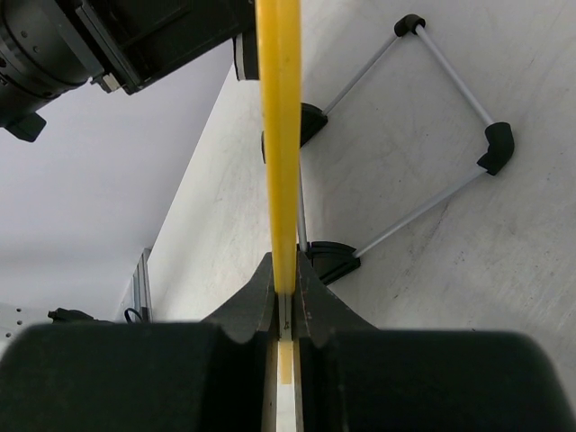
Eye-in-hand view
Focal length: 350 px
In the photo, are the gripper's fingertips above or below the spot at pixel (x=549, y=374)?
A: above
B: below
A
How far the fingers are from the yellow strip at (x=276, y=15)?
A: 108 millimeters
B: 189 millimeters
A
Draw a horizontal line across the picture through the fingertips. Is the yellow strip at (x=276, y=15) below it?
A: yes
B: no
B
